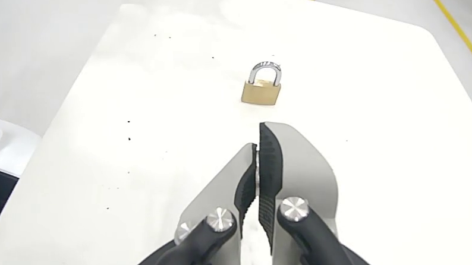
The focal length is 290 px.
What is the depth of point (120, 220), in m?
0.253
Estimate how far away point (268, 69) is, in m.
0.416
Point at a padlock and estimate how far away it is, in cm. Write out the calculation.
Pixel: (257, 91)
Edge pixels: (248, 80), (280, 86)
Span in pixels = sqrt((280 - 248)^2 + (86 - 80)^2) = 33 px
Actual span: about 4.1 cm
Distance from the camera = focal length * actual span / span in pixels = 290 * 4.1 / 33 = 36.0 cm
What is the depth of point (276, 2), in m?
0.541
